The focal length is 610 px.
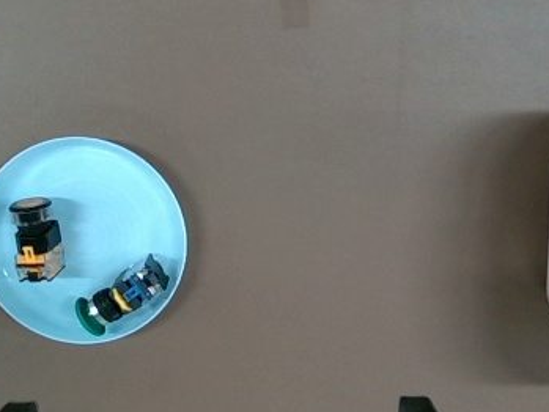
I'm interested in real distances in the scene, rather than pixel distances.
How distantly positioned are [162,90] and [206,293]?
187 mm

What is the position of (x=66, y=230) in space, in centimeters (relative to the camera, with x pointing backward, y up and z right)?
(-54.4, -2.2, -18.7)

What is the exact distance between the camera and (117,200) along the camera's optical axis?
54.0 cm

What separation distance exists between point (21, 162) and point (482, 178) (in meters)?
0.406

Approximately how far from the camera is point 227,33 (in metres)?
0.519

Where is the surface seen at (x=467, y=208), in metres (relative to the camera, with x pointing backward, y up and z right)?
(-0.553, -0.002, 0.174)

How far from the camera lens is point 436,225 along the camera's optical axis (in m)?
0.555

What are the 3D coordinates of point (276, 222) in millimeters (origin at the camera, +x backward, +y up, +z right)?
(-550, -14, 1)

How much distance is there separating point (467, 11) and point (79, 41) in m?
0.336

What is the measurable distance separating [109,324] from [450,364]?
318mm

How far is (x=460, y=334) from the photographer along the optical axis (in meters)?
0.574

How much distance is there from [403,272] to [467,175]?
10.5cm

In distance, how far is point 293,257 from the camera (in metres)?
0.556

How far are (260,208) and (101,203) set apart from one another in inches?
5.58

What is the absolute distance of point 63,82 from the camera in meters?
0.522

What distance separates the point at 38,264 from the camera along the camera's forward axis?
1.674ft

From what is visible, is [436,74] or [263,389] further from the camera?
[263,389]

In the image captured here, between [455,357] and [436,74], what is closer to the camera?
[436,74]

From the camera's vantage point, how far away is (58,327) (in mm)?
551

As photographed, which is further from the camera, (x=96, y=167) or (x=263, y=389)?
(x=263, y=389)

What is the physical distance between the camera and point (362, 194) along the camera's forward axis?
548mm
